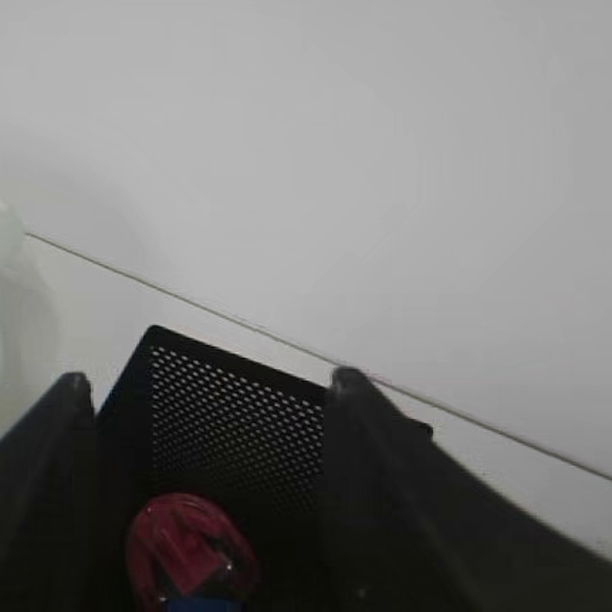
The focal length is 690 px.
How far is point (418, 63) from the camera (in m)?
0.452
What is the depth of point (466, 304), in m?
0.321
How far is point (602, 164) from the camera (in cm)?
39.2
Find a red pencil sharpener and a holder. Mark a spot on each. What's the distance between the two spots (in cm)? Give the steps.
Red pencil sharpener: at (189, 553), depth ≈ 21.3 cm
Holder: at (239, 415), depth ≈ 18.1 cm
Difference in the image plane ≈ 5.1 cm
Depth difference = 21.3 - 18.1 = 3.2 cm
Straight-line distance = √(difference in the image plane² + depth difference²) = √(5.1² + 3.2²) = 6.0 cm
